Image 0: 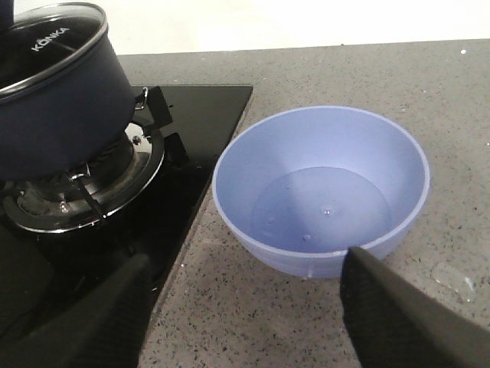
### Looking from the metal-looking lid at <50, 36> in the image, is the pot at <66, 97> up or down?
down

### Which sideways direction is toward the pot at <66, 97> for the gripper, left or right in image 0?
left

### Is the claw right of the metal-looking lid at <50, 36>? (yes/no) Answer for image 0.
Yes

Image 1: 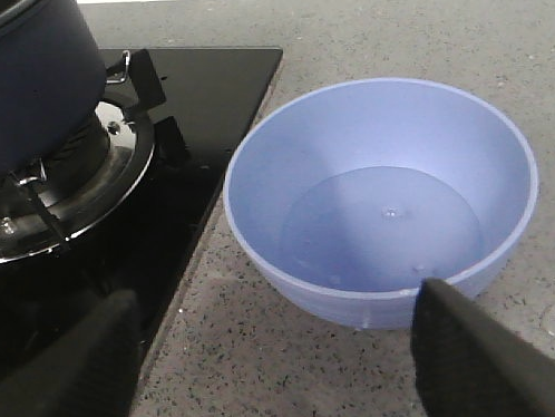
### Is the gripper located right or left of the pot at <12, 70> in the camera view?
right

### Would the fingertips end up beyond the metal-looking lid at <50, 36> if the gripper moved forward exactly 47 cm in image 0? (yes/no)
Yes

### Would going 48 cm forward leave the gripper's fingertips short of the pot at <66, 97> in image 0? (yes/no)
No

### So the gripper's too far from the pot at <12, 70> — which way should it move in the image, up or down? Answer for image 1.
up

